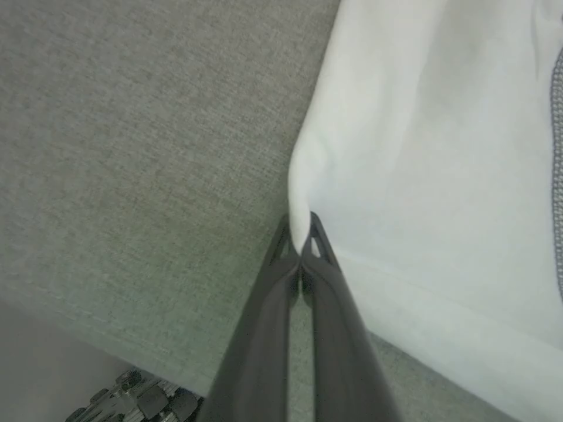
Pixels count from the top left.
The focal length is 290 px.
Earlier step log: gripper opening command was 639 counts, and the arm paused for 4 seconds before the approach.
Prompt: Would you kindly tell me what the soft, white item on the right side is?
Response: A piece of white cloth

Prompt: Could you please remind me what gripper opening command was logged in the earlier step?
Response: 639 counts

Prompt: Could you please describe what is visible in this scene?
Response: A dark two-fingered gripper reaches in from the bottom of the view, with its tips at the edge of a piece of white fabric. The fabric lies on a flat grey surface with a woven texture. Some dark, blocky items can be seen beyond the edge of that surface, near the lower left.

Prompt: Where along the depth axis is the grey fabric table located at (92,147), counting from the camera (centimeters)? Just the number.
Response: 11.3

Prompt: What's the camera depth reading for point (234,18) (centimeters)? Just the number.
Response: 11.2

